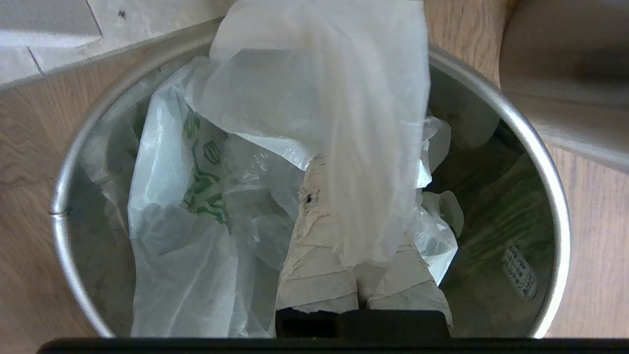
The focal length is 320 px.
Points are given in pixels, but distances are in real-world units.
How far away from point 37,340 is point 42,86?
0.50 m

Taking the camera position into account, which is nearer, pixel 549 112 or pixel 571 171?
pixel 549 112

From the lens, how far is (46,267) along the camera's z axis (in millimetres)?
534

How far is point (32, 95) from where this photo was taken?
423mm

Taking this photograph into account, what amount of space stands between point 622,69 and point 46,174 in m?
0.67

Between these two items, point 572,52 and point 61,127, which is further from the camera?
point 61,127

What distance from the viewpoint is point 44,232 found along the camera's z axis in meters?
0.51

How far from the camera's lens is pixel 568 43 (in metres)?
0.27

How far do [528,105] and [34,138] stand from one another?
2.119 feet

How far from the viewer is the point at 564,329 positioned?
0.51 m

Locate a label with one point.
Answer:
[520,275]

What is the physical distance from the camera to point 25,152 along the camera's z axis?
45.6 cm

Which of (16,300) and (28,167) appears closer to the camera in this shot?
(28,167)

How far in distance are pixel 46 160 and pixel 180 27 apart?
28.8 cm

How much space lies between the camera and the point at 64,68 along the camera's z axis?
1.335ft

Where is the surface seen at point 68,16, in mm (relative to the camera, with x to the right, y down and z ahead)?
(-296, -197, 378)

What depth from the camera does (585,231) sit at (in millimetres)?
441

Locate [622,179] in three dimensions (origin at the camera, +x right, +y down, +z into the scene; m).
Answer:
(0.407, -0.001, 0.411)
